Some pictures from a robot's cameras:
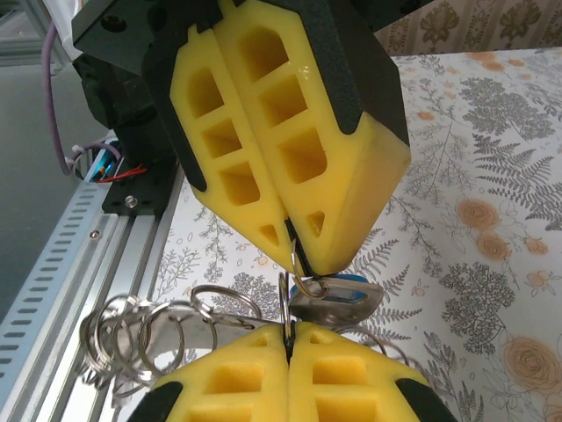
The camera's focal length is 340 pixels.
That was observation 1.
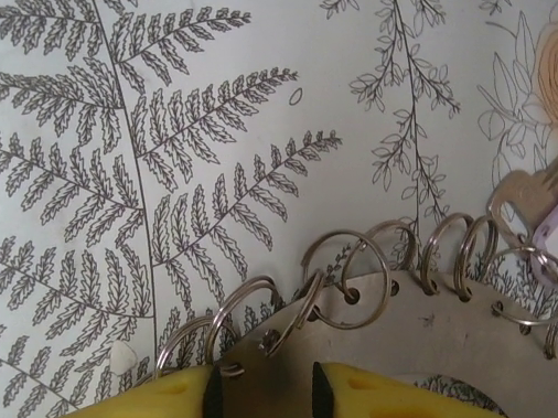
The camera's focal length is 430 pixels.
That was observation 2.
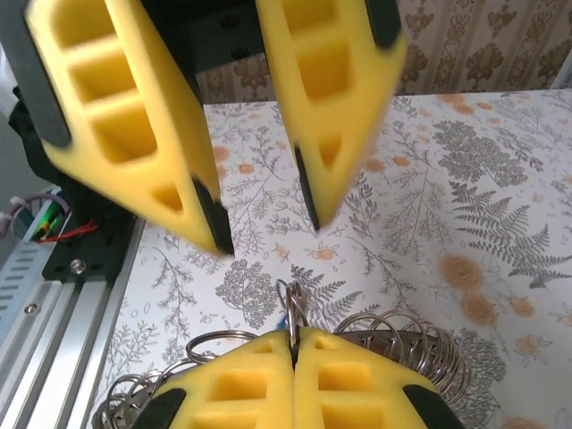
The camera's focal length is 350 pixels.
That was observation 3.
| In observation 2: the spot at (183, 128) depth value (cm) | 10 |
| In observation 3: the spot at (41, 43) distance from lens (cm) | 7 |
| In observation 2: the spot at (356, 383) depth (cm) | 8 |
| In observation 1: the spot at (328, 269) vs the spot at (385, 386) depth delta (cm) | 2 |
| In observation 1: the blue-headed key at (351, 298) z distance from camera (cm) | 10 |
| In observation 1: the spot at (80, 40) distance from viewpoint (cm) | 10 |
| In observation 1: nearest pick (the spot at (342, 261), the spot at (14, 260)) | spot at (342, 261) |
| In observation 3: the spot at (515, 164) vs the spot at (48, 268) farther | spot at (515, 164) |
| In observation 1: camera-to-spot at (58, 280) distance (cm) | 33 |
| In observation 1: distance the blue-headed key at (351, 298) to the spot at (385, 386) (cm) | 4 |
